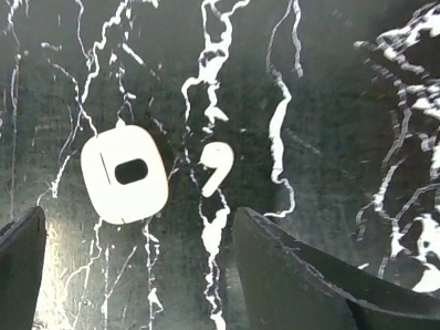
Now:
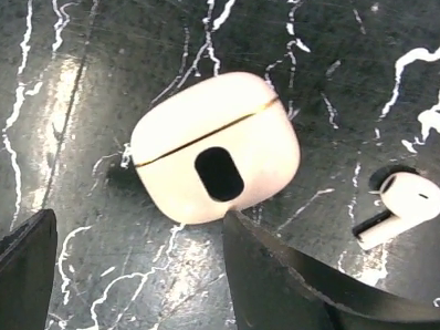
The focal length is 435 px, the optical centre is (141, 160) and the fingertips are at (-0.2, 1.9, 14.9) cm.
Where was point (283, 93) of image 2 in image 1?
[131, 123]
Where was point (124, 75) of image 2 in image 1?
[41, 142]
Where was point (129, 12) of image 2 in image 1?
[35, 107]
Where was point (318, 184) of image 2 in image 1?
[169, 168]
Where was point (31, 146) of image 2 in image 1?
out of view
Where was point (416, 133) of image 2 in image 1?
[207, 122]
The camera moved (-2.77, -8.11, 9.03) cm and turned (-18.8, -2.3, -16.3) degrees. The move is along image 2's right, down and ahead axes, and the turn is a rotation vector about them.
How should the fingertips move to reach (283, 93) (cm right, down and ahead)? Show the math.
In image 1: (131, 123)
Lens distortion: small
Without the rotation = (131, 123) rotated by (18.8, 2.3, 16.3) degrees = (182, -27)
Shift in y = -27 - 93 = -120 px
Pixels from centre = -27 - 160 = -187 px
Depth = (focal length * move down - pixels from centre * move ahead) / shift = (435 * (-8.11) - (-187) * 9.03) / (-120) = (-3527.85 - (-1688.61)) / (-120) = -1839.24 / (-120) = 15.3 cm
Right of the camera = (x - centre x) * depth / focal length = (283 - 141) * 15.3 / 435 = 5.0 cm
Down from the camera = (y - centre y) * depth / focal length = (93 - 160) * 15.3 / 435 = -2.4 cm
From the fingertips = (right, down, depth) - fingertips = (5.0, -2.4, 15.3) - (-0.2, 1.9, 14.9) = (5.2, -4.3, 0.4) cm
Would the fingertips close on that exact spot? no
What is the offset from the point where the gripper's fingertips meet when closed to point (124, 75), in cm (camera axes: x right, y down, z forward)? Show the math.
In image 1: (41, 142)
Lens distortion: small
Without the rotation = (41, 142) rotated by (18.8, 2.3, 16.3) degrees = (83, -34)
Shift in y = -34 - 75 = -109 px
Pixels from centre = -34 - 160 = -194 px
Depth = (focal length * move down - pixels from centre * move ahead) / shift = (435 * (-8.11) - (-194) * 9.03) / (-109) = (-3527.85 - (-1751.82)) / (-109) = -1776.03 / (-109) = 16.3 cm
Right of the camera = (x - centre x) * depth / focal length = (124 - 141) * 16.3 / 435 = -0.6 cm
Down from the camera = (y - centre y) * depth / focal length = (75 - 160) * 16.3 / 435 = -3.2 cm
From the fingertips = (right, down, depth) - fingertips = (-0.6, -3.2, 16.3) - (-0.2, 1.9, 14.9) = (-0.4, -5.1, 1.4) cm
Would the fingertips close on that exact spot? no
